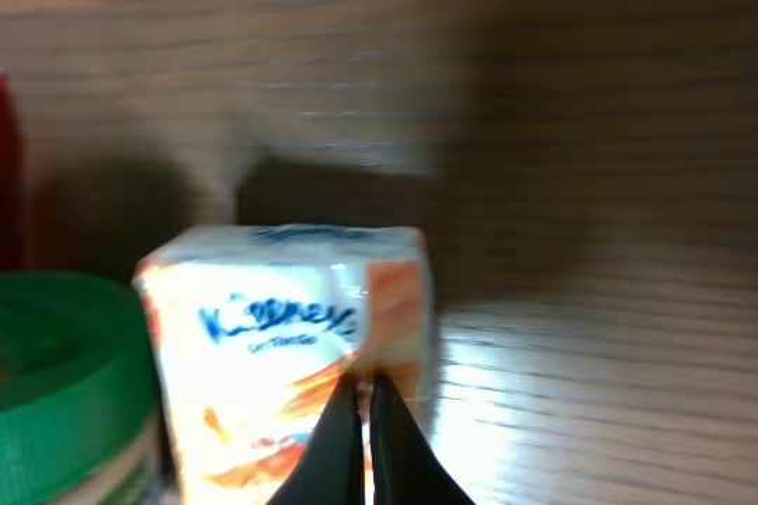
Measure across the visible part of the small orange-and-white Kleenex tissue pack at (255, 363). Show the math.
Physical size ≈ 5.6 cm
Opposite edges: (159, 366), (423, 360)
Apparent size = √((423 - 159)² + (366 - 360)²) = 264 px
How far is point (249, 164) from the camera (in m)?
0.11
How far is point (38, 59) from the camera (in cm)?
11.4
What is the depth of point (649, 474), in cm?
10.5
